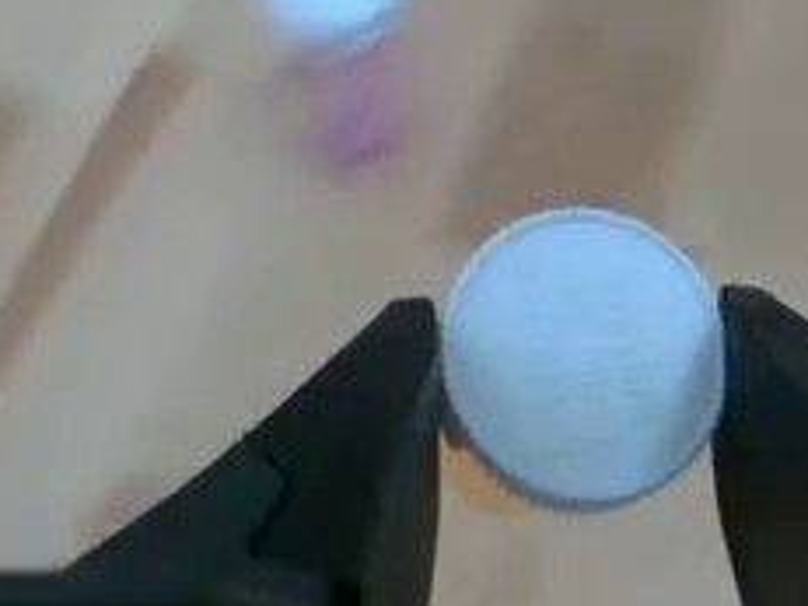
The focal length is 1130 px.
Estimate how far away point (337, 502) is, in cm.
6.7
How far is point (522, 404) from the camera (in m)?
0.10
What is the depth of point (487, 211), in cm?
27.2
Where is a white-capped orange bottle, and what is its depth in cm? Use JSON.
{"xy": [578, 359], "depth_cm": 10.1}
